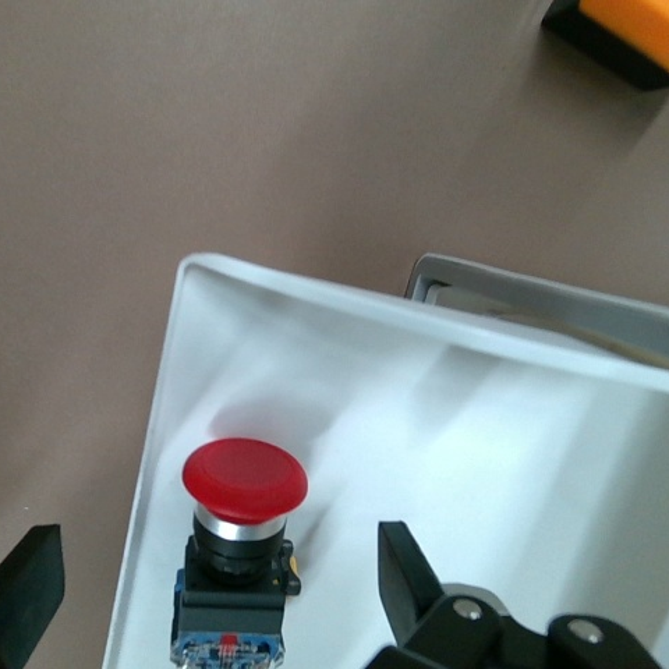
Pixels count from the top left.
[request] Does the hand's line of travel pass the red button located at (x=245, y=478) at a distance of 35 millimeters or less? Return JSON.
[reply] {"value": true}
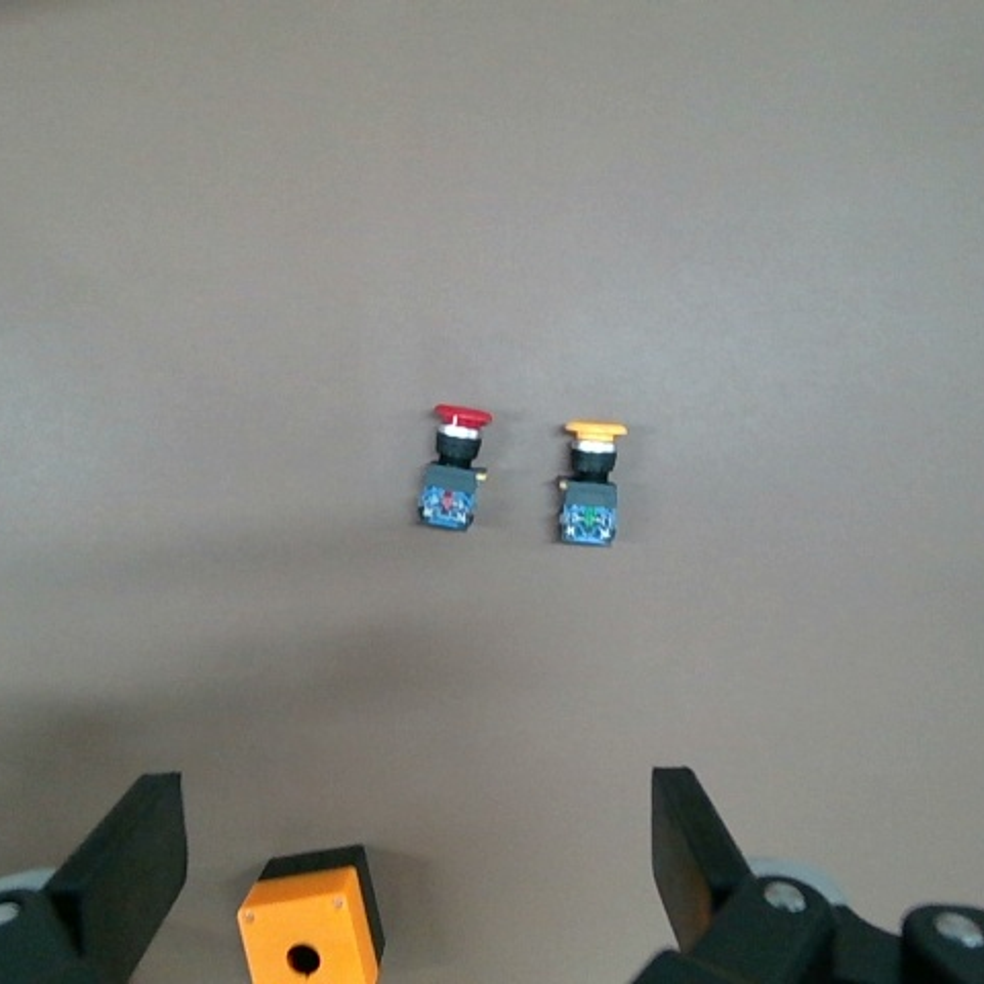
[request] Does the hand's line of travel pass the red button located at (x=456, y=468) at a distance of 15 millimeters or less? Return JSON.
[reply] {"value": false}
